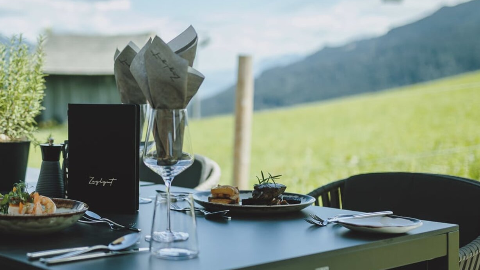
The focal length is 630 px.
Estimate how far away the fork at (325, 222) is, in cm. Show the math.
Edge pixels: (304, 219), (391, 215)
Real size ≈ 21.8 cm
Size in the image = √((391 - 304)² + (219 - 215)²) = 87 px
Depth = focal length · real size / size in the image = 630 · 21.8 / 87 = 157.9 cm
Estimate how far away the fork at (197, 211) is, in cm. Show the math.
Edge pixels: (170, 208), (230, 216)
Real size ≈ 16.4 cm
Size in the image = √((230 - 170)² + (216 - 208)²) = 61 px
Depth = focal length · real size / size in the image = 630 · 16.4 / 61 = 169.4 cm
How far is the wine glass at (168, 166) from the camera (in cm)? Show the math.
Edge pixels: (159, 109), (182, 240)
Real size ≈ 30.9 cm
Size in the image = √((182 - 159)² + (240 - 109)²) = 133 px
Depth = focal length · real size / size in the image = 630 · 30.9 / 133 = 146.4 cm
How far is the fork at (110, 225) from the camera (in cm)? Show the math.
Edge pixels: (81, 219), (139, 231)
Real size ≈ 14.2 cm
Size in the image = √((139 - 81)² + (231 - 219)²) = 59 px
Depth = focal length · real size / size in the image = 630 · 14.2 / 59 = 151.6 cm
